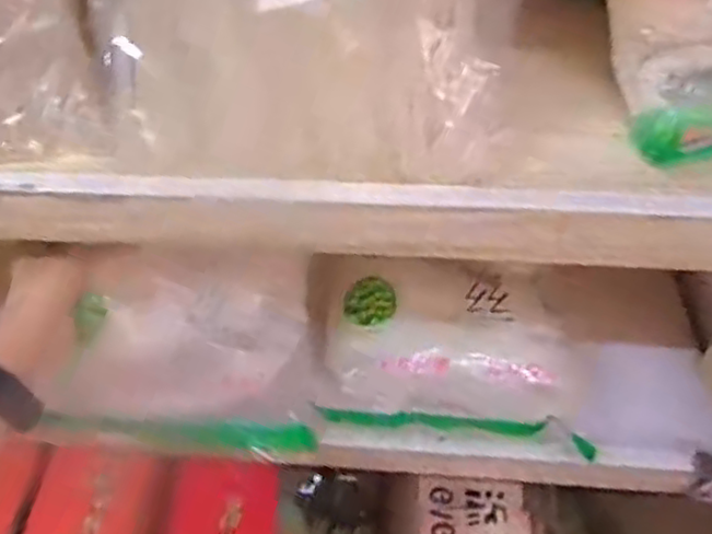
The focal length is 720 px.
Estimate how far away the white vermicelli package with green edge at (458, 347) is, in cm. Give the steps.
Edges: (324, 330), (580, 372)
Physical size ≈ 21.0 cm
Size in the image = √((580 - 324)² + (372 - 330)²) = 259 px
Depth = focal length × physical size / size in the image = 720 × 21.0 / 259 = 58.4 cm
